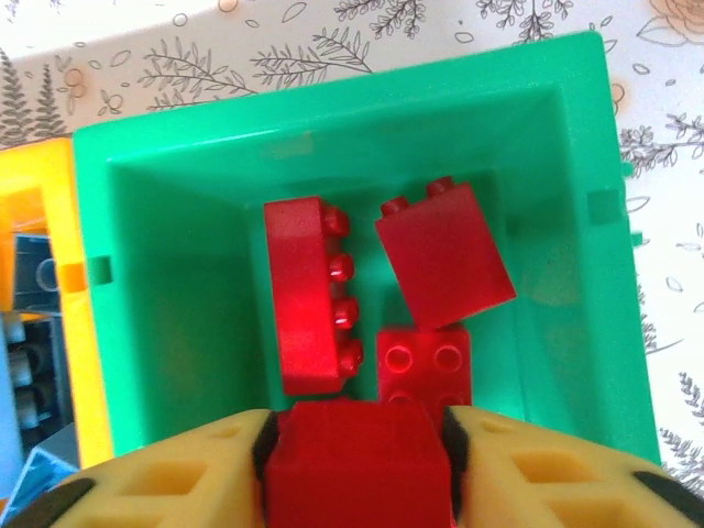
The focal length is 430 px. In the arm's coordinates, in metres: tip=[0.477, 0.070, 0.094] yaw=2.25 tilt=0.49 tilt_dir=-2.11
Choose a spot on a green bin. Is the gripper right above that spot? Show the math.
Green bin: at (165, 276)
Going straight down, the gripper lands at: (360, 427)
Error right in the picture ~ -0.055 m
Error up in the picture ~ 0.033 m
Picture right, in the arm's axes = (cos(yaw), sin(yaw)) = (cos(2.25), sin(2.25)) = (-0.628, 0.778)
Picture up, in the arm's axes = (-sin(yaw), cos(yaw)) = (-0.778, -0.628)
Move = error right * picture right + error up * picture up = -0.055 * (-0.628, 0.778) + 0.033 * (-0.778, -0.628) = (0.009, -0.064) m
New position = tip + move = (0.477, 0.070) + (0.009, -0.064) = (0.486, 0.006) m
Distance to move = sqrt(0.009**2 + (-0.064)**2) = 0.065 m
Lined up (within 0.02 m)? 0.065 >= 0.02, so no
